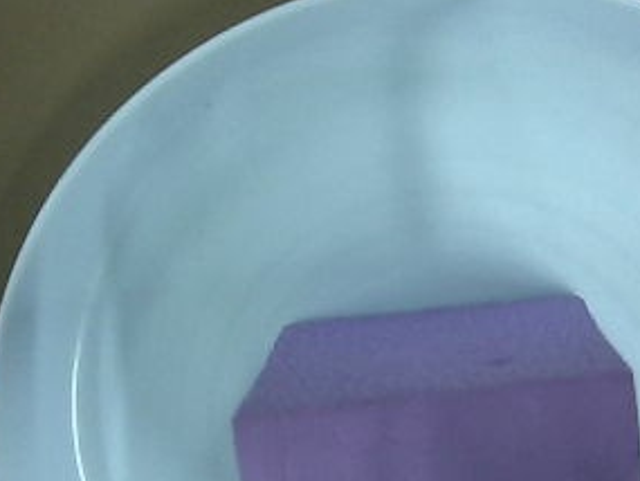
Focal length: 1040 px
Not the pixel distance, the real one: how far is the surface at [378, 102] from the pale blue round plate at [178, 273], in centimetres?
5
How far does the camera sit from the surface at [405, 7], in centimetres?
19
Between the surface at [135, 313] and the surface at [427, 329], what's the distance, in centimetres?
6
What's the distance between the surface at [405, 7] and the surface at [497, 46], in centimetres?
2
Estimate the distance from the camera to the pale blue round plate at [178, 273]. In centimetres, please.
21
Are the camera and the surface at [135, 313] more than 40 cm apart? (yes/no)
No
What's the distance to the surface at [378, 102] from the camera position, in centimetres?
20
